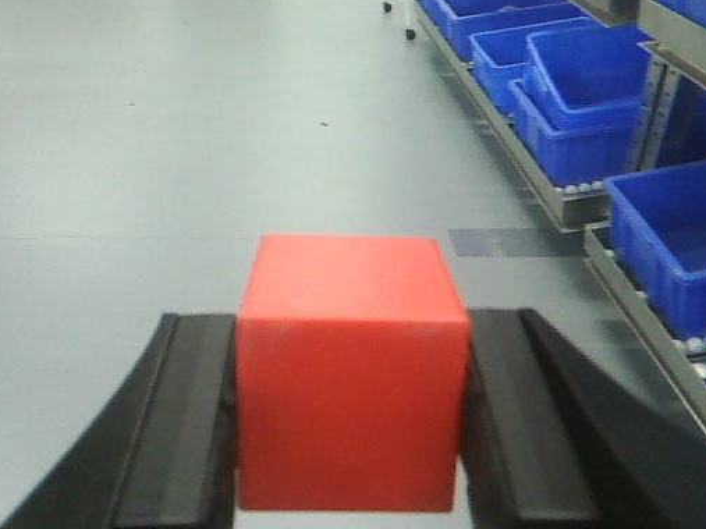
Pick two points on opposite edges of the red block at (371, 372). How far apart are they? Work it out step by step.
Physical size ≈ 3.4 cm
Endpoints: (238, 371), (465, 374)
Size in pixels = √((465 - 238)² + (374 - 371)²) = 227 px
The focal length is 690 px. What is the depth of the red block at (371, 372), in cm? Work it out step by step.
Distance = focal length · physical size / size in pixels = 690 · 3.4 / 227 = 10.3 cm
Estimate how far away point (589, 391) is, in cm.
8.9
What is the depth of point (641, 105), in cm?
152.3
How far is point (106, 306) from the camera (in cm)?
156.8
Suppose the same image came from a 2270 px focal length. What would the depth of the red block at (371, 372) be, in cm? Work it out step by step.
Distance = focal length · physical size / size in pixels = 2270 · 3.4 / 227 = 34.0 cm
